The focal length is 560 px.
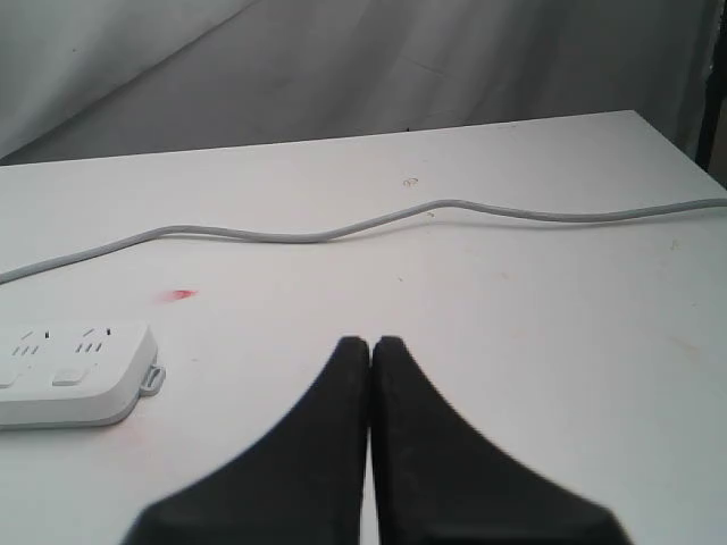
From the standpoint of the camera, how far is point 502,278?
0.426 metres

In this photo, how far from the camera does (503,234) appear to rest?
0.475 metres

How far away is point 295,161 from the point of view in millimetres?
630

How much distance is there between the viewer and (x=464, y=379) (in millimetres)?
347

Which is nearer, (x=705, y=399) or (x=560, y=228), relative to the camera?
(x=705, y=399)

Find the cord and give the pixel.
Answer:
(429, 207)

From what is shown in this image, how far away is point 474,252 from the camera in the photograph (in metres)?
0.456

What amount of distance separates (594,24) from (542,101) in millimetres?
137

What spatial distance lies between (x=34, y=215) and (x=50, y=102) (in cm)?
42.7

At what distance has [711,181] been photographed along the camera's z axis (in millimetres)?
518

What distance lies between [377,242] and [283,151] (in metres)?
0.232

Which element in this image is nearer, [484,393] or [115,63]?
[484,393]

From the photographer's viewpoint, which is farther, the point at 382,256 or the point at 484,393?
the point at 382,256

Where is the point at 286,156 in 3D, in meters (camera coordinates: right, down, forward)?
(-0.087, -0.105, 0.643)

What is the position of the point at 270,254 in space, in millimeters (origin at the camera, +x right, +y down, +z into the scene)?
(-78, 7, 479)

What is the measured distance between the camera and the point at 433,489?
60mm

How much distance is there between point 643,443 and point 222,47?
81.4 cm

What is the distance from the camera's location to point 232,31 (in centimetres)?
88.0
